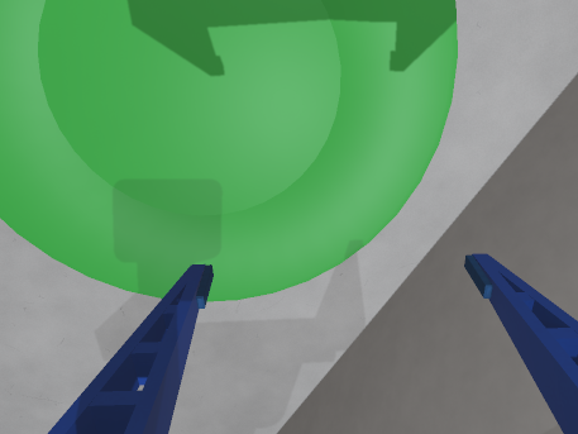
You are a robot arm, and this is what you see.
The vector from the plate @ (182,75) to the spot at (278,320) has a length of 0.169 meters.
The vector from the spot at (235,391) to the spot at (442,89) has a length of 0.252 meters.
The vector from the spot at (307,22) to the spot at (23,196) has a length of 0.174 meters.
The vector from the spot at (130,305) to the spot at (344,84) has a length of 0.193 meters.
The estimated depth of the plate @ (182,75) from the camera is 0.219 meters.
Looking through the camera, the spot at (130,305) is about 0.292 meters away.
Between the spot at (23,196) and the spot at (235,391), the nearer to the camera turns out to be the spot at (23,196).
